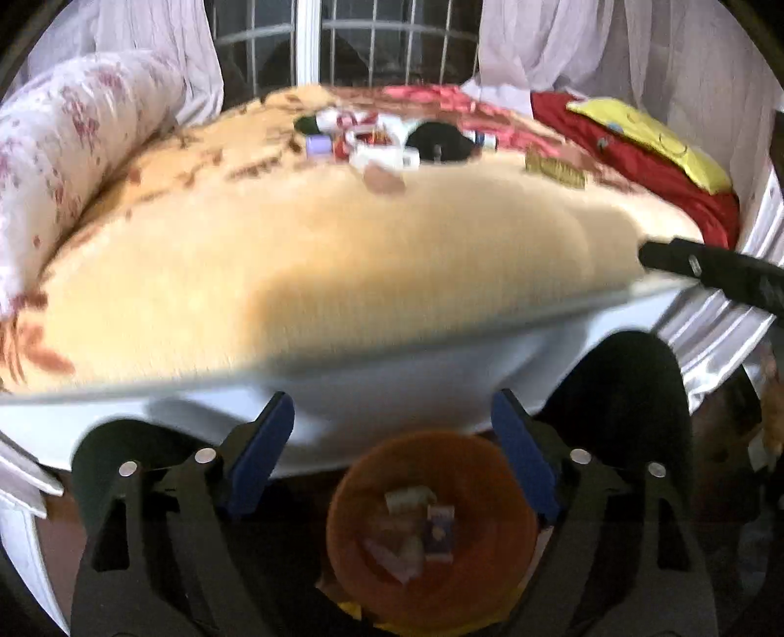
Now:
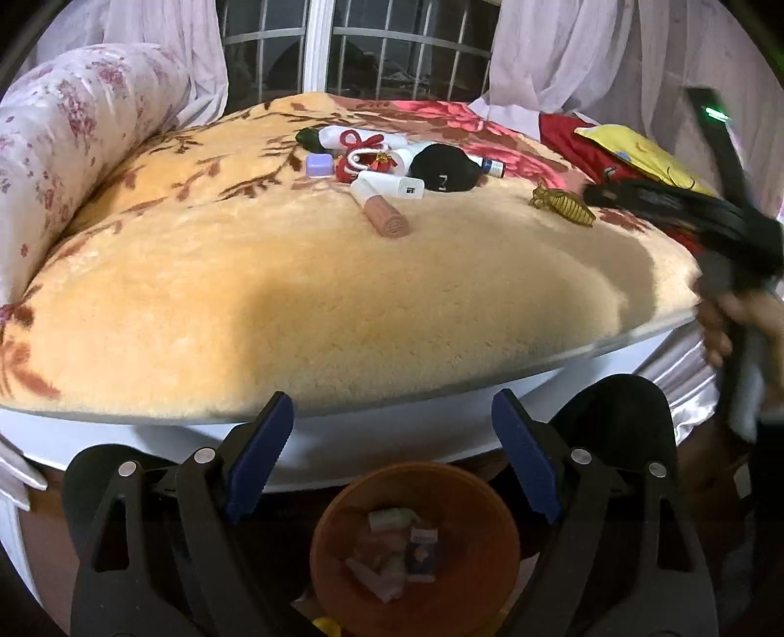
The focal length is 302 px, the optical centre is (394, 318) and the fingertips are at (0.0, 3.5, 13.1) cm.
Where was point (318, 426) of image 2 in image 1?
[327, 397]
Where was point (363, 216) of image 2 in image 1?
[363, 186]
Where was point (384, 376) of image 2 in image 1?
[389, 324]
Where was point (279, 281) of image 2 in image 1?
[286, 245]
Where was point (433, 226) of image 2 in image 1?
[428, 190]
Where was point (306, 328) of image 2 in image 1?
[313, 284]
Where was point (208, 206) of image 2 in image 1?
[214, 189]
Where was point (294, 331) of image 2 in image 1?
[302, 288]
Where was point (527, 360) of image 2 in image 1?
[528, 311]
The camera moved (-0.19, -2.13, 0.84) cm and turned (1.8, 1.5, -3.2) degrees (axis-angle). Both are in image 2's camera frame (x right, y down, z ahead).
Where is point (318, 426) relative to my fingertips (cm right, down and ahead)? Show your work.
Same point in image 1: (327, 397)
Lens distortion: too large to triangulate
Depth ~ 24.5 cm
Right of the camera ~ -6.6 cm
Down from the camera ~ 9.4 cm
Offset = (right, down, depth) - fingertips = (-6.6, 9.4, 24.5) - (0.0, 3.5, 13.1) = (-6.6, 5.9, 11.4) cm
If I closed now, would that point be between the fingertips? no
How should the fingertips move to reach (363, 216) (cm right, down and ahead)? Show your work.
Same point in image 1: (363, 186)
Lens distortion: too large to triangulate
Depth ~ 20.0 cm
Right of the camera ~ -2.1 cm
Down from the camera ~ -7.0 cm
Offset = (right, down, depth) - fingertips = (-2.1, -7.0, 20.0) - (0.0, 3.5, 13.1) = (-2.1, -10.5, 6.9) cm
If I closed now, would that point be between the fingertips? no
